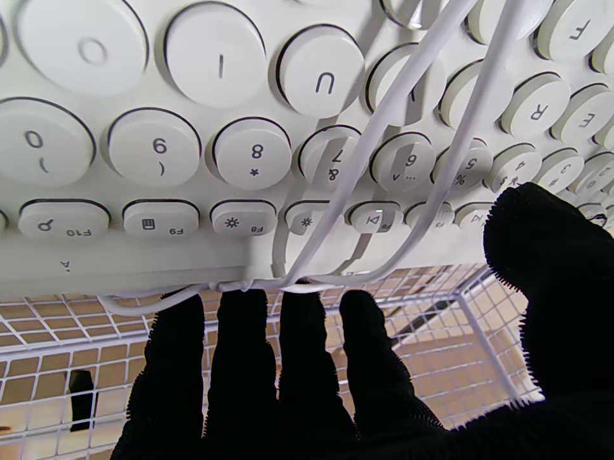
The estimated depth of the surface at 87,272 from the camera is 8.6 centimeters.
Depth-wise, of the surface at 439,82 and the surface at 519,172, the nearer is the surface at 439,82.
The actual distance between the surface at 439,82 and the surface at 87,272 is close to 8.9 centimeters.
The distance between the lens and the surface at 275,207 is 8.4 centimeters.
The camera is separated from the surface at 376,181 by 8.4 centimeters.
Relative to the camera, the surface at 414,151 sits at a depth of 7.8 centimeters.
